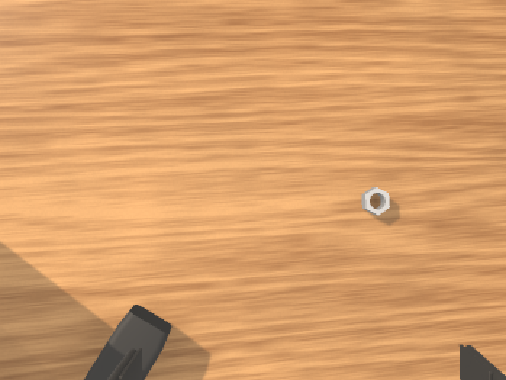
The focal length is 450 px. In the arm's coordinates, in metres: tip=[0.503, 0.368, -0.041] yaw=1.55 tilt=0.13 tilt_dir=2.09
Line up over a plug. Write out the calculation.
Plug: at (125, 338)
Where the gripper would land: (284, 332)
Gap right in the picture ≈ -0.056 m
Gap up in the picture ≈ 0.005 m
Picture right, in the arm's axes = (cos(yaw), sin(yaw)) = (cos(1.55), sin(1.55)) = (0.021, 1.000)
Picture up, in the arm's axes = (-sin(yaw), cos(yaw)) = (-1.000, 0.021)
Move = gap right × picture right + gap up × picture up = -0.056 × (0.021, 1.000) + 0.005 × (-1.000, 0.021) = (-0.006, -0.056) m
Target = tip + move = (0.503, 0.368) + (-0.006, -0.056) = (0.497, 0.312) m
Length of the move = √((-0.006)² + (-0.056)²) = 0.056 m
Lined up before moving (within 0.02 m)? 0.056 ≥ 0.02, so no
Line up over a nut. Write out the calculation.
Nut: at (383, 203)
Where the gripper would land: (284, 332)
Gap right in the picture ≈ 0.040 m
Gap up in the picture ≈ 0.049 m
Picture right, in the arm's axes = (cos(yaw), sin(yaw)) = (cos(1.55), sin(1.55)) = (0.021, 1.000)
Picture up, in the arm's axes = (-sin(yaw), cos(yaw)) = (-1.000, 0.021)
Move = gap right × picture right + gap up × picture up = 0.040 × (0.021, 1.000) + 0.049 × (-1.000, 0.021) = (-0.048, 0.041) m
Target = tip + move = (0.503, 0.368) + (-0.048, 0.041) = (0.455, 0.409) m
Length of the move = √((-0.048)² + 0.041²) = 0.063 m
Lined up before moving (within 0.02 m)? 0.063 ≥ 0.02, so no
